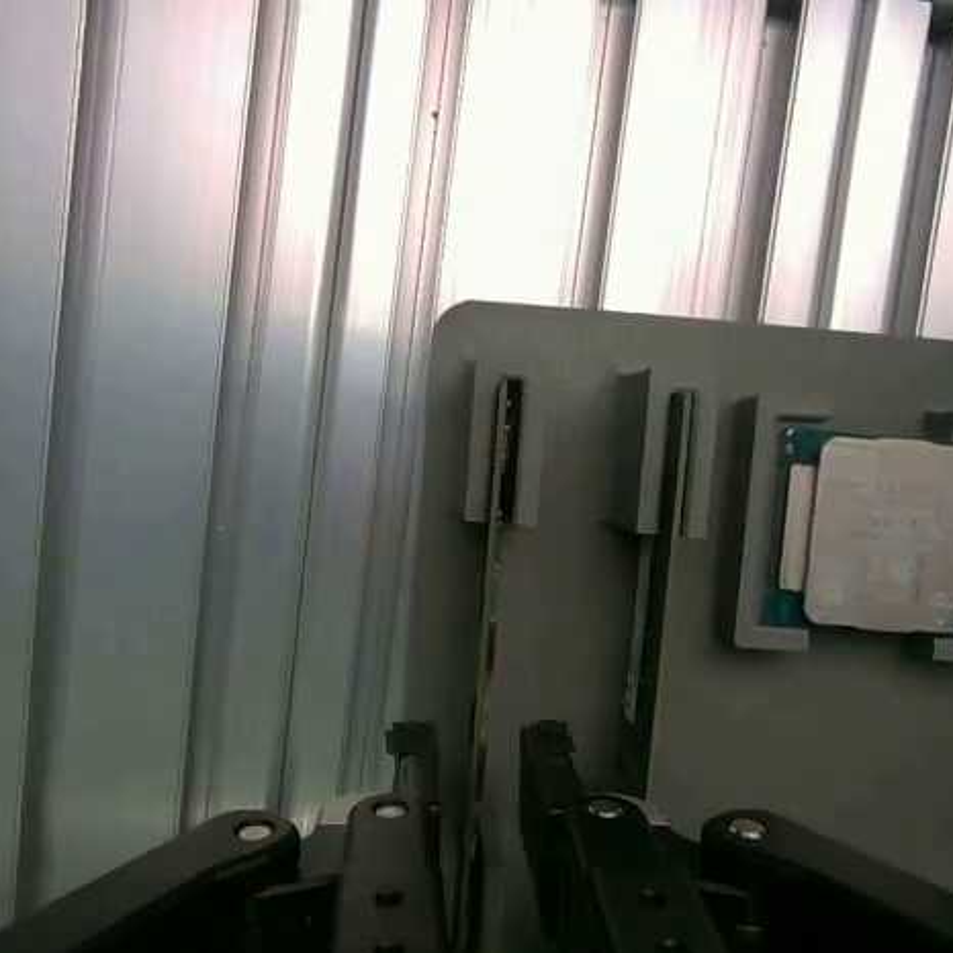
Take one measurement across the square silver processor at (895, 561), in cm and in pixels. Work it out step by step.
Physical size: about 4.3 cm
Endpoints: (888, 630), (910, 440)
Size in the image = sqrt((910 - 888)^2 + (630 - 440)^2) = 191 px
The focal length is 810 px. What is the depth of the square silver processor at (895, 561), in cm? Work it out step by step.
Distance = focal length * physical size / size in the image = 810 * 4.3 / 191 = 18.2 cm
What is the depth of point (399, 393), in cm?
19.5
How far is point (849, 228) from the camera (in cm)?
19.5
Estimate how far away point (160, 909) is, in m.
0.083
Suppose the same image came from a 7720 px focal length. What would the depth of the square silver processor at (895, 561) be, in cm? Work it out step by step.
Distance = focal length * physical size / size in the image = 7720 * 4.3 / 191 = 173.8 cm
